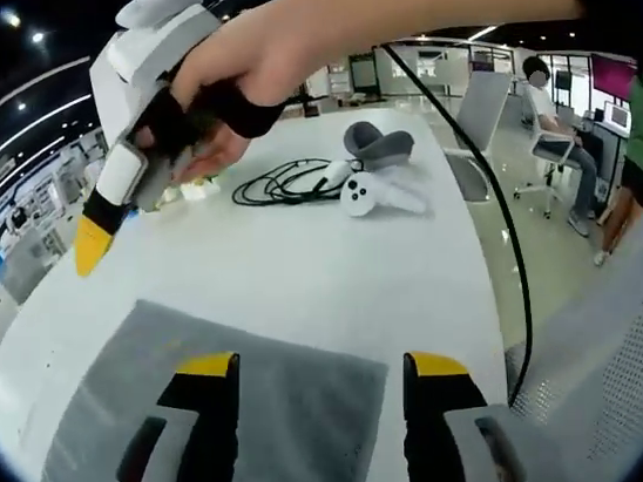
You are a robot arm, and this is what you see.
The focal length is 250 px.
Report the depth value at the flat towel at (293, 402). approximately 16.3 cm
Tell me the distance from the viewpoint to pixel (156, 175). approximately 11.5 cm
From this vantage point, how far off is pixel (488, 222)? approximately 154.8 cm
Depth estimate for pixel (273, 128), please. approximately 123.0 cm
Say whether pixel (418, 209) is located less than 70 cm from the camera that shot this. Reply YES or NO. YES
